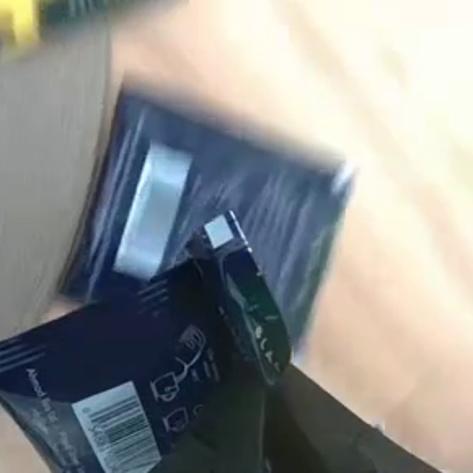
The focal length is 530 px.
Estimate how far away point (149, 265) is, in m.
0.156
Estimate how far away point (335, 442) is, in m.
0.071
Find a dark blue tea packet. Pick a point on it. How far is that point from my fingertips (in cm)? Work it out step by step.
Where the fingertips would meet: at (263, 386), depth ≈ 10.9 cm
Dark blue tea packet: at (105, 377), depth ≈ 10.3 cm
Forward = object depth - fingertip depth = 10.3 - 10.9 = -0.6 cm
Right of the fingertips ≈ -3.1 cm
Down from the fingertips ≈ -0.3 cm
Distance = √(forward² + right² + down²) = √((-0.6)² + (-3.1)² + (-0.3)²) = 3.2 cm
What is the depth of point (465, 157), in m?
0.192
